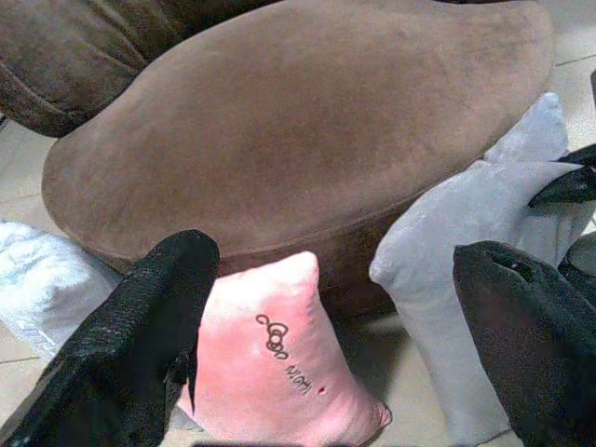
The pink pillow at 280,372 is how far from pixel 519,428? Roughly is fine. Write numbers in words.
Answer:
fourteen inches
What is the distance between pixel 414,299 and pixel 209,41, measured point to point? Roughly is fine. Write numbers in words.
Answer:
twenty-two inches
Would the pink pillow at 280,372 be farther from the viewpoint than pixel 546,247? True or false?
Answer:
true
